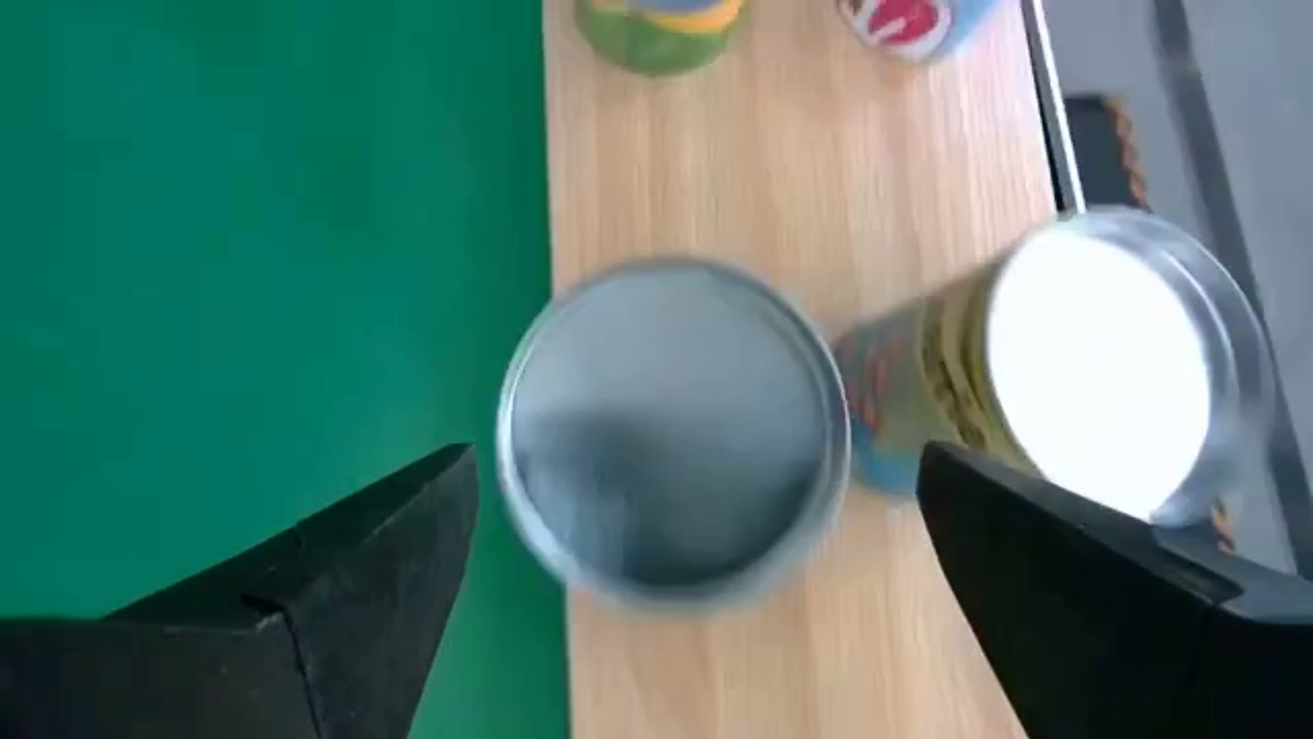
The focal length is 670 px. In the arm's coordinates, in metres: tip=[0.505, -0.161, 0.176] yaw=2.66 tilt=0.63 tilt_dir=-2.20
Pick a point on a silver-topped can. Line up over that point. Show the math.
Silver-topped can: pixel (673, 430)
Where the gripper would land: (689, 490)
Gap right in the image ≈ -0.003 m
Gap up in the image ≈ 0.012 m
Image right, in the arm's axes = (cos(yaw), sin(yaw)) = (cos(2.66), sin(2.66)) = (-0.886, 0.463)
Image up, in the arm's axes = (-sin(yaw), cos(yaw)) = (-0.463, -0.886)
Move = gap right · image right + gap up · image up = -0.003 · (-0.886, 0.463) + 0.012 · (-0.463, -0.886) = (-0.003, -0.012) m
New position = tip + move = (0.505, -0.161) + (-0.003, -0.012) = (0.502, -0.173) m
Length of the move = √((-0.003)² + (-0.012)²) = 0.012 m
Lined up before moving (within 0.02 m)? 0.012 < 0.02, so yes
